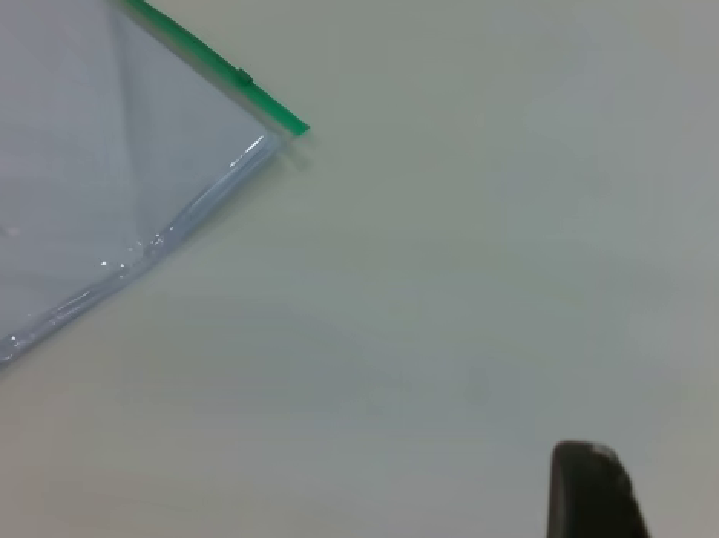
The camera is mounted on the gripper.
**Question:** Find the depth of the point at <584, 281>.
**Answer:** 54.5cm

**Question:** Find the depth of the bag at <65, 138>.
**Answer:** 59.9cm

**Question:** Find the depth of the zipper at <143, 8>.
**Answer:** 65.7cm

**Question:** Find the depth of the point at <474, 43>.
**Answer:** 64.3cm

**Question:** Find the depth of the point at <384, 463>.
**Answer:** 48.9cm

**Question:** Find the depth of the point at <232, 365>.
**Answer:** 51.8cm

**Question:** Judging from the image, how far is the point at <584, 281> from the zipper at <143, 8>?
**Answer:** 35.9cm

